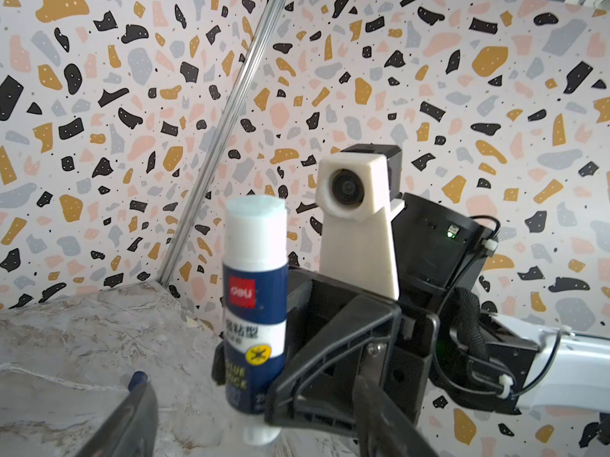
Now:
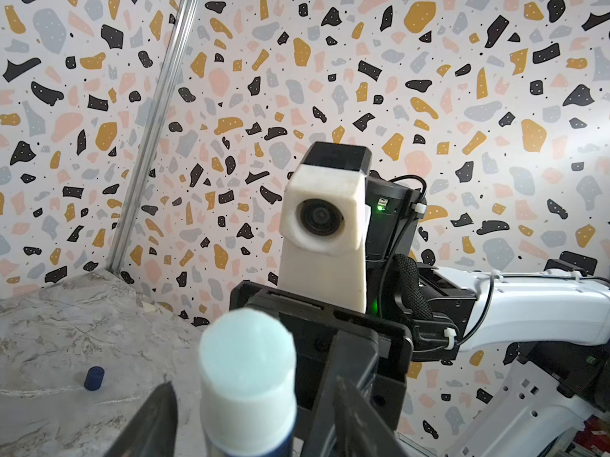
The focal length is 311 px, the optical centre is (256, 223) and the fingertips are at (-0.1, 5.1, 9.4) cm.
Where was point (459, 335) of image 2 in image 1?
[516, 386]
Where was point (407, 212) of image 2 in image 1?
[475, 247]
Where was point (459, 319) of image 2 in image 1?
[517, 370]
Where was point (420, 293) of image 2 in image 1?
[478, 332]
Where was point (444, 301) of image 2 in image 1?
[501, 347]
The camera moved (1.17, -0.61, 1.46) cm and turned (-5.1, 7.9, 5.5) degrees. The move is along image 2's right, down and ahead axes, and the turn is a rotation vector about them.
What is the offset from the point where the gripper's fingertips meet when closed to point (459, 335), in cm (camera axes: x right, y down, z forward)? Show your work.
Match in image 1: (516, 386)
Lens distortion: small, but non-square pixels can throw off triangulation
Depth by eye ≈ 25.3 cm
Right of the camera ≈ 16.5 cm
Down from the camera ≈ 8.4 cm
From the fingertips = (right, down, depth) - fingertips = (16.5, 8.4, 25.3) - (-0.1, 5.1, 9.4) = (16.6, 3.3, 15.9) cm
If I closed now, would that point be between the fingertips? no
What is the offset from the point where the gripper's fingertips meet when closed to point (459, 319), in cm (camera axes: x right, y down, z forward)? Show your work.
Match in image 1: (517, 370)
Lens distortion: small, but non-square pixels can throw off triangulation
Depth by eye ≈ 25.2 cm
Right of the camera ≈ 16.4 cm
Down from the camera ≈ 7.2 cm
From the fingertips = (right, down, depth) - fingertips = (16.4, 7.2, 25.2) - (-0.1, 5.1, 9.4) = (16.5, 2.1, 15.8) cm
If I closed now, would that point be between the fingertips? no
